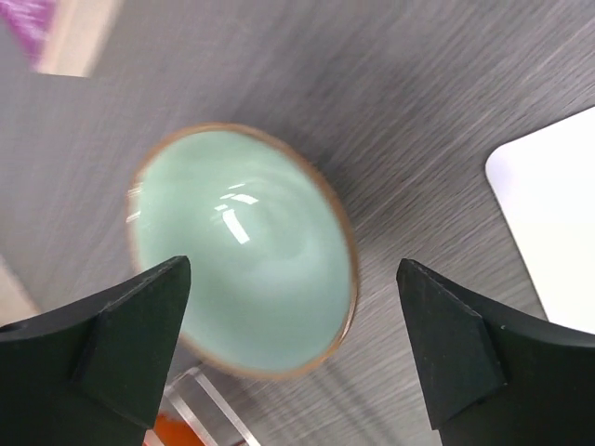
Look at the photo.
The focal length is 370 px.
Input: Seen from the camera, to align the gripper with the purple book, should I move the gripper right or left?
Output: left
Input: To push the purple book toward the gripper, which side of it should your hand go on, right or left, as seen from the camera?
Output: left
